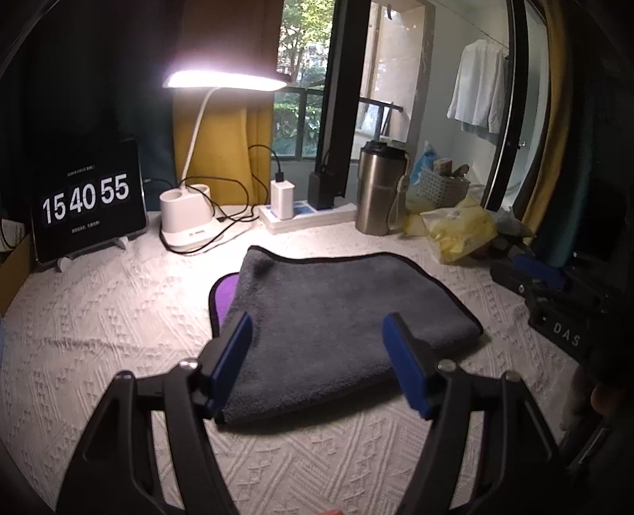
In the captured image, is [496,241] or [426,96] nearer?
[496,241]

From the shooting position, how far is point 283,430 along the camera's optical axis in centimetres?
15.6

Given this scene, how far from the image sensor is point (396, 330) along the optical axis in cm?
10.1

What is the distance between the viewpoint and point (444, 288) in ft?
0.962

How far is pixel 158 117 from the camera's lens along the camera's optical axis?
0.309 m

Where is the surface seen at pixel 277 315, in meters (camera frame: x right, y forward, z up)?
(-0.039, 0.249, -0.062)

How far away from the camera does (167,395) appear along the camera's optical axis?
5.7 cm

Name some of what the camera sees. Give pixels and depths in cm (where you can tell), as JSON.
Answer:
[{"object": "towel", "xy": [337, 313], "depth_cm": 26.0}, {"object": "power strip", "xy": [305, 214], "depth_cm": 42.9}, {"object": "tablet clock", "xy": [85, 202]}, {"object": "lit desk lamp", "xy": [190, 226], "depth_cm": 36.9}]

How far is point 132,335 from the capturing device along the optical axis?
198 millimetres

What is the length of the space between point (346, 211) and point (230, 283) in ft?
0.886

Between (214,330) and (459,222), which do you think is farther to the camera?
(459,222)

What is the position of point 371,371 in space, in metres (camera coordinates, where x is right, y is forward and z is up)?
(0.048, 0.187, -0.098)

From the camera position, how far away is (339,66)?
0.436 meters

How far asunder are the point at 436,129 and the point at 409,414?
2.549m

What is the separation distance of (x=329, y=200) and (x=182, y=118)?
12.24 inches

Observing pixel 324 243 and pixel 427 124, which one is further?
pixel 427 124

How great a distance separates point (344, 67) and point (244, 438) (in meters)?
0.665

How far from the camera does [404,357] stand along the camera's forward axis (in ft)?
0.286
